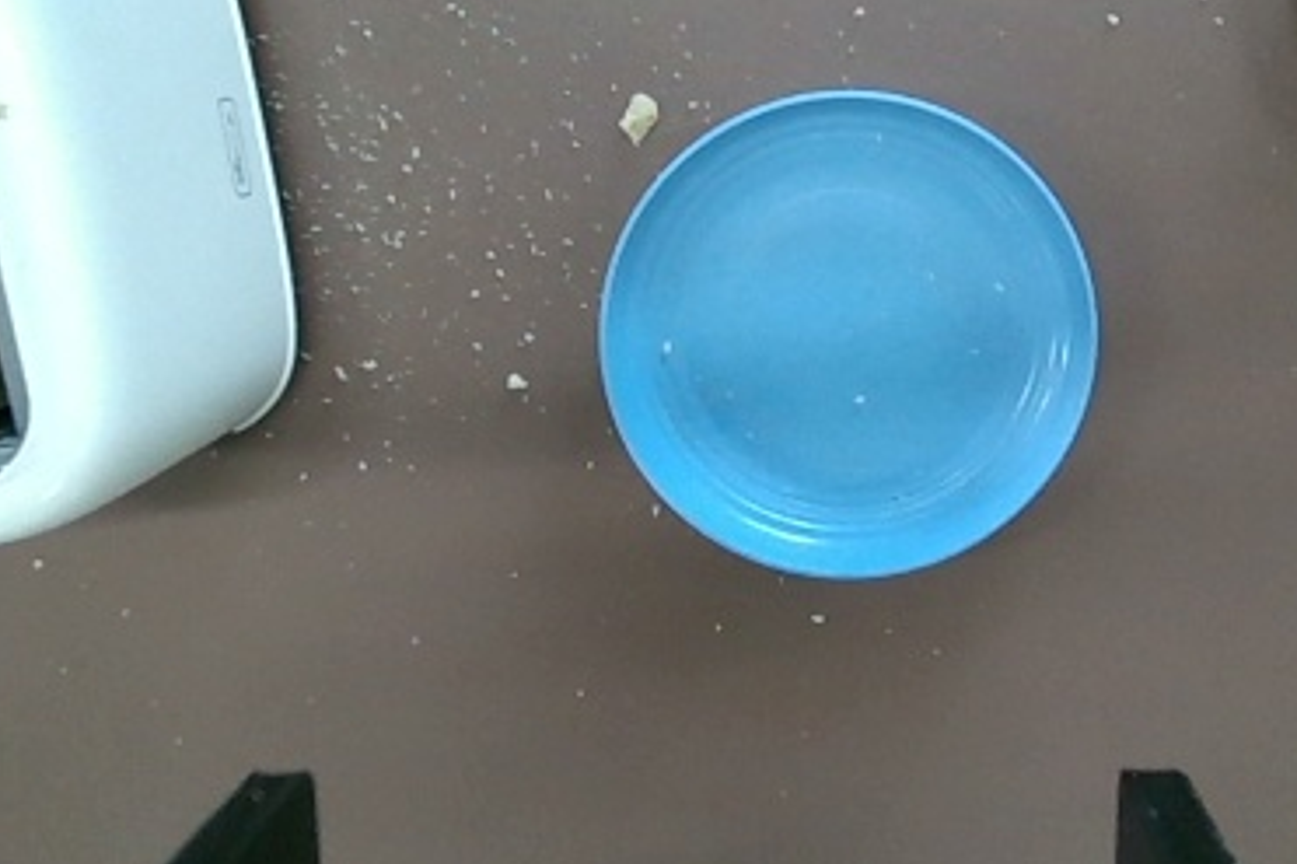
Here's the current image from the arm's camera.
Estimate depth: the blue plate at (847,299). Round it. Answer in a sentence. The blue plate at (847,299) sits about 22 inches away.
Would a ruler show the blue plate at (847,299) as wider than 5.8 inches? yep
